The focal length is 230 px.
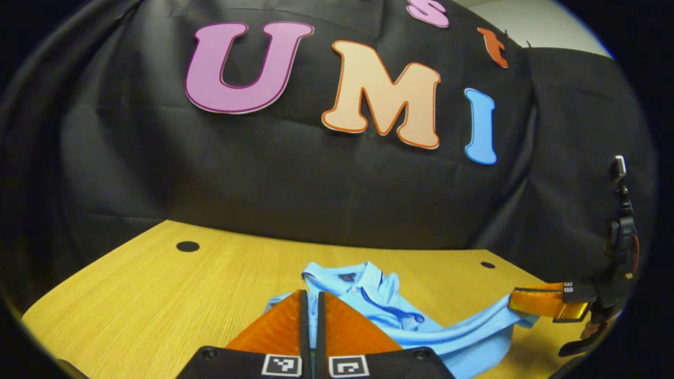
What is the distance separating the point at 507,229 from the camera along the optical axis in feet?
1.97

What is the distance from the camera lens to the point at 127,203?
41.5cm

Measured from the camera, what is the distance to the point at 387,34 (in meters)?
0.47

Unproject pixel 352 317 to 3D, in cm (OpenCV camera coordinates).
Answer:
(1.0, 7.9, 10.7)

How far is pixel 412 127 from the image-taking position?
0.54 metres

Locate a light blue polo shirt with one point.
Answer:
(467, 352)

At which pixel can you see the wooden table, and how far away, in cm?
[145,309], 18.3 cm

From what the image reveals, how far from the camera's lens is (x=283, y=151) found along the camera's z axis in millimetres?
498

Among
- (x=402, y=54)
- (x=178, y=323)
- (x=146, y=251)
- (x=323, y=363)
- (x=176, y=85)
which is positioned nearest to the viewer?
(x=323, y=363)

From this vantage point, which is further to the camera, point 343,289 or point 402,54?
point 402,54

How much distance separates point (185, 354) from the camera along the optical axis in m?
0.14

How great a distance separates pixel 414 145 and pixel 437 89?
20.4 cm

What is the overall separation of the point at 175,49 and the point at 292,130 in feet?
1.39

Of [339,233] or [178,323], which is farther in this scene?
[339,233]

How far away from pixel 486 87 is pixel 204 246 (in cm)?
94.0

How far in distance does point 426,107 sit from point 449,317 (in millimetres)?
544

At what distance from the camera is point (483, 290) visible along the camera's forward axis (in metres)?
0.39

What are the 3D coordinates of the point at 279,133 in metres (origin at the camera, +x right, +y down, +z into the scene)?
(-0.127, -0.144, 0.488)

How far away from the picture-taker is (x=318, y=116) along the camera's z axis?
1.631ft
